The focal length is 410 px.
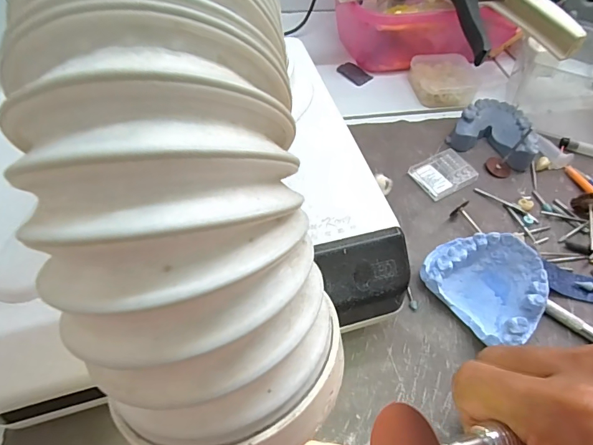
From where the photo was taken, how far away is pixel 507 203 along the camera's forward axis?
0.969 feet

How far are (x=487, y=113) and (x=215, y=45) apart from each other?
12.60 inches

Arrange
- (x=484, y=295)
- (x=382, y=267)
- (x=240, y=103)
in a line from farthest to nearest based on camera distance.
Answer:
(x=484, y=295)
(x=382, y=267)
(x=240, y=103)

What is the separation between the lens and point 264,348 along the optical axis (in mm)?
88

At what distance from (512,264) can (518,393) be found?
0.393 feet

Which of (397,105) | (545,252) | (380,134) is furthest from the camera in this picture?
(397,105)

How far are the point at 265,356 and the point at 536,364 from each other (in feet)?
0.38

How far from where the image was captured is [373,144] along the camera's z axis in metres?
0.33

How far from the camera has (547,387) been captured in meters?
0.13

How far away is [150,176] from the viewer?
0.07m

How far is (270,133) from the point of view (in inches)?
3.52

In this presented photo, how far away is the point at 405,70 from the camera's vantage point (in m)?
0.39

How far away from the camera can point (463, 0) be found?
0.32m

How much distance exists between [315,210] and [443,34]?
0.29m

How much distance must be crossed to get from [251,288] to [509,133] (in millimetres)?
320

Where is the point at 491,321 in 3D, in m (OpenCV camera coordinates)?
(0.113, 0.058, 0.230)

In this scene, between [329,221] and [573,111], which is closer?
[329,221]

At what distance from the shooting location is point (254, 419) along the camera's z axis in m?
0.09

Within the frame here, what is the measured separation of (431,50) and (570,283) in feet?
0.85

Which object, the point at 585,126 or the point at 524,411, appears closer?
the point at 524,411

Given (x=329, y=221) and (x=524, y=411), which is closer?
(x=524, y=411)

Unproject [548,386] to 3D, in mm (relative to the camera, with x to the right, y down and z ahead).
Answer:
(84, 54, 130)

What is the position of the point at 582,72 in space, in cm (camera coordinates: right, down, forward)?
(30.6, -16.1, 41.4)
